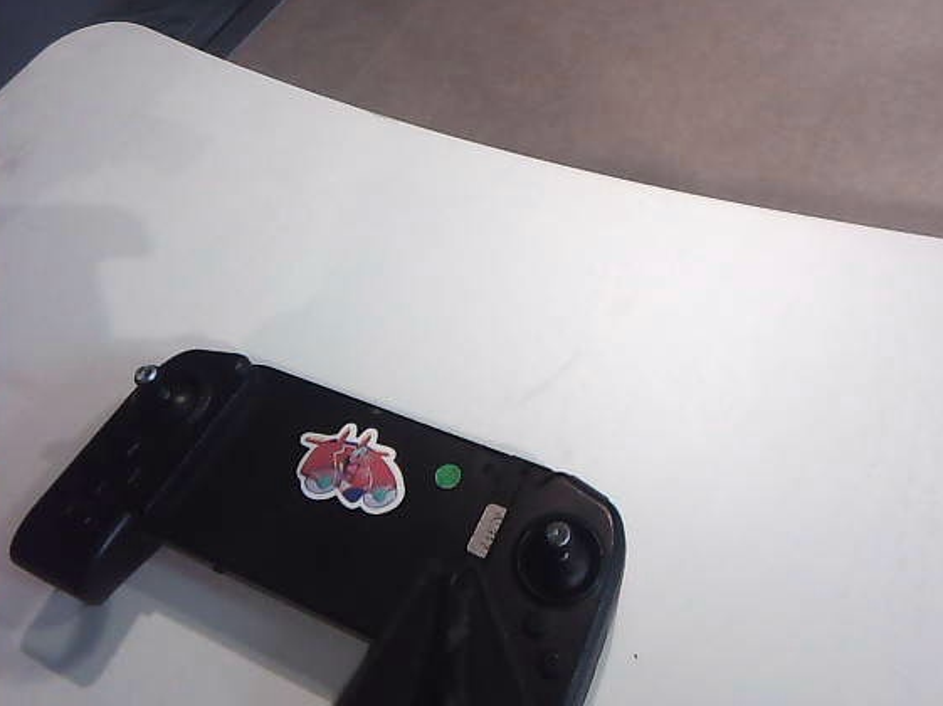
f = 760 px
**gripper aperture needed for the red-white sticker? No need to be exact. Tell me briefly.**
Looks like 0.03 m.

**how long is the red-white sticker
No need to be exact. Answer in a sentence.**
My estimate is 0.04 m.

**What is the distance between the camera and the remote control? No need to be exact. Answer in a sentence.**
That's 0.29 m.

